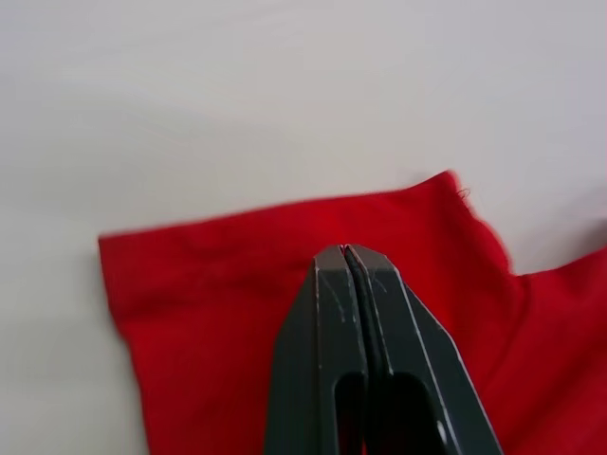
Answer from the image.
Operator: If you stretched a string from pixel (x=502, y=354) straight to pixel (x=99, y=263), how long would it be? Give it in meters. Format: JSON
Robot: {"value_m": 0.114}
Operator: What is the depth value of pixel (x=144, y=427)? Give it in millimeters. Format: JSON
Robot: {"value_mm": 84}
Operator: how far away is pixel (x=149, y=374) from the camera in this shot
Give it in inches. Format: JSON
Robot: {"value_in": 3.4}
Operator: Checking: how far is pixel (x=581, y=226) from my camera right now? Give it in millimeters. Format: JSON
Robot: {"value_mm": 134}
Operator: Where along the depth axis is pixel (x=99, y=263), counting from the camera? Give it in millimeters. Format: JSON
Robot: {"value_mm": 99}
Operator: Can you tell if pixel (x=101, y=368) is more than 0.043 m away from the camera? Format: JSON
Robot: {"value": true}
